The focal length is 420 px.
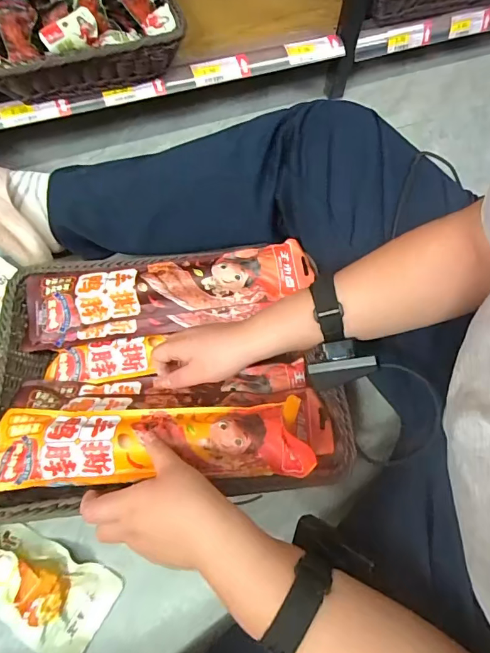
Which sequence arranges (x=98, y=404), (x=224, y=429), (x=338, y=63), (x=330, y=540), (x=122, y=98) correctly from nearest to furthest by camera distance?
(x=330, y=540) < (x=224, y=429) < (x=98, y=404) < (x=122, y=98) < (x=338, y=63)

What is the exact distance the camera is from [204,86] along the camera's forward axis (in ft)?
2.16

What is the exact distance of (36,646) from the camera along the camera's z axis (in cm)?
45.6

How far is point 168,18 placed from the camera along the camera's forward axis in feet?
1.82

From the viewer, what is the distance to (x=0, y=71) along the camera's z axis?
1.684 feet

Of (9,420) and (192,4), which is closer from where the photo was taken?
(9,420)

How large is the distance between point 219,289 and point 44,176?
31.4 centimetres

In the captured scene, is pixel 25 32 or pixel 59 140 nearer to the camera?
pixel 25 32

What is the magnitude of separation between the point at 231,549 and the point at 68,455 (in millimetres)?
193

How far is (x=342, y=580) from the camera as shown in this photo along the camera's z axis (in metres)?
0.34

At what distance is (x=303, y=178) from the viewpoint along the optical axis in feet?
1.74

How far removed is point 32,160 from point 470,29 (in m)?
0.85

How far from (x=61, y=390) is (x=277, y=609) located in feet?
1.13

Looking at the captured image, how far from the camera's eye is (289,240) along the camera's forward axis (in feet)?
1.81

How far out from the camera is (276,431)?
17.21 inches

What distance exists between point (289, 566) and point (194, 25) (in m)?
0.77

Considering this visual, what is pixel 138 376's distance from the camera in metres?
0.54

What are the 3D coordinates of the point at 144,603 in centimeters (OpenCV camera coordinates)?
(-10.4, 28.7, 47.6)

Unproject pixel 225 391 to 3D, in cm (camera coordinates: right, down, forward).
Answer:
(-2.2, 7.4, 51.2)

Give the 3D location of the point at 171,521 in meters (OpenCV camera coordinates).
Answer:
(-0.059, 0.157, 0.364)

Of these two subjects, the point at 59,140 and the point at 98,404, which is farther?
the point at 59,140

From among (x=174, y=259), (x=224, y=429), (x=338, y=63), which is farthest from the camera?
(x=338, y=63)

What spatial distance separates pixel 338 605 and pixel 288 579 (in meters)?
0.04
